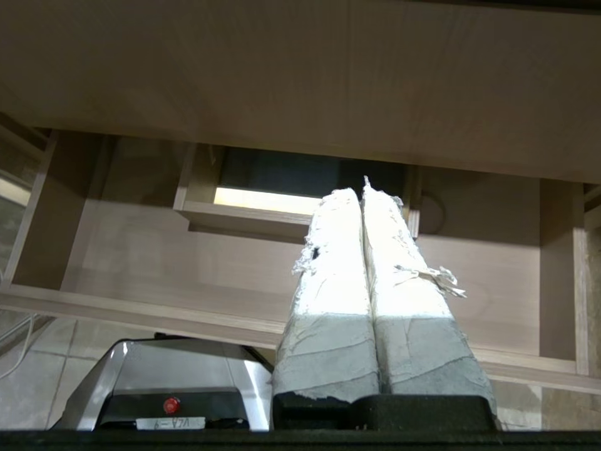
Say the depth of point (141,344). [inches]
30.8
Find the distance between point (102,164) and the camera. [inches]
34.5
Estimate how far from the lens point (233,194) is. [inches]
33.9
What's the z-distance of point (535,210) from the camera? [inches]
29.7
